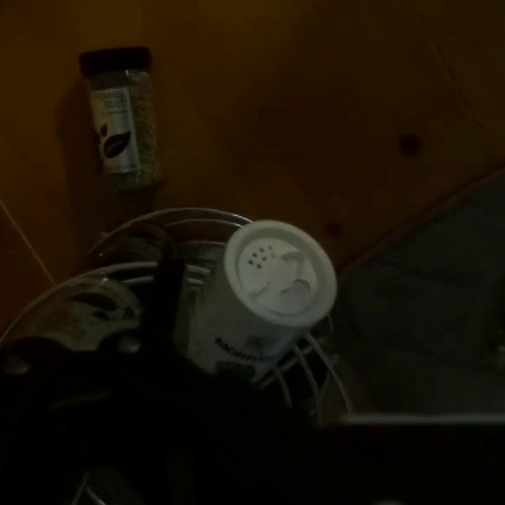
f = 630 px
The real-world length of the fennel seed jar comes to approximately 9cm.
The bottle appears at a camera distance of 21cm.
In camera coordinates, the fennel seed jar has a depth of 39cm.
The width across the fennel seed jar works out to 4cm.
